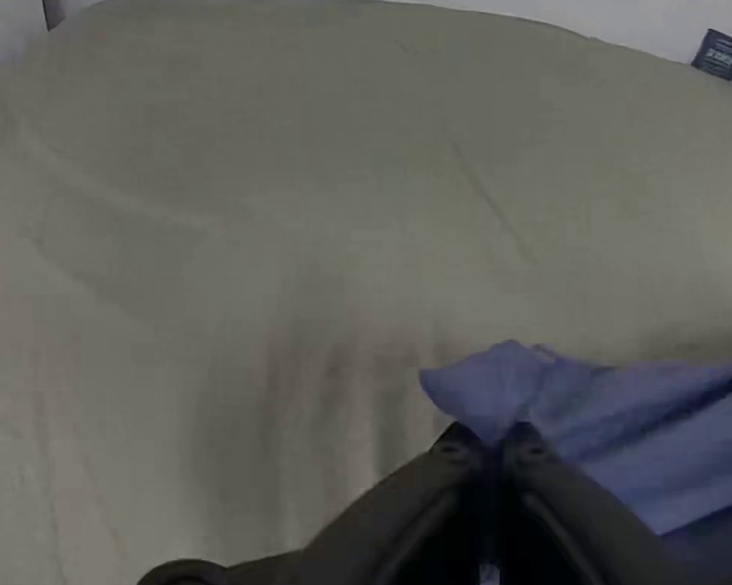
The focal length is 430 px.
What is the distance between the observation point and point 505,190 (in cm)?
39.7

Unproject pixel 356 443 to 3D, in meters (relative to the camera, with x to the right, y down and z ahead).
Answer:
(-0.009, 0.091, 0.254)

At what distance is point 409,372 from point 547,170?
0.29 metres

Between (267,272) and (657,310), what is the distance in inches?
12.95

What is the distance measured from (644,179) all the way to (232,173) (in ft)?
1.54

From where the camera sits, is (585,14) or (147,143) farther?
(585,14)

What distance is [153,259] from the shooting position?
0.33m

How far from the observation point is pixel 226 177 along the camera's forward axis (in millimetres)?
387

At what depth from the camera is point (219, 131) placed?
0.43m

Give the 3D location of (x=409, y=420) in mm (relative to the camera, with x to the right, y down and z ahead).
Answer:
(24, 81, 263)

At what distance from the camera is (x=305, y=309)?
1.011 ft

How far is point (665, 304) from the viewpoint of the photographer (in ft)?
1.04

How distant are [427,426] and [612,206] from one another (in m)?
0.32

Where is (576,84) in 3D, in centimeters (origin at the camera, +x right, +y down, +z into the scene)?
(33.7, -35.3, 59.6)

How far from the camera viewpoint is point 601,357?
0.947ft

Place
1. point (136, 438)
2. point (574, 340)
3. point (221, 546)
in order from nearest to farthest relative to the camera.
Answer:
point (221, 546) < point (136, 438) < point (574, 340)

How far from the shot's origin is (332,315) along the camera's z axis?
306 millimetres

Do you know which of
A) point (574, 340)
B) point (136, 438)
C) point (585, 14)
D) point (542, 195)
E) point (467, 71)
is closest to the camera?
point (136, 438)

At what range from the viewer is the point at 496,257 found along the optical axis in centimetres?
34.4

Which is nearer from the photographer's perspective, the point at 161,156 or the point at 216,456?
the point at 216,456

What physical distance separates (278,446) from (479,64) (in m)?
0.61

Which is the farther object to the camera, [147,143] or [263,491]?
[147,143]

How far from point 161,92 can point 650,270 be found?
0.60 meters
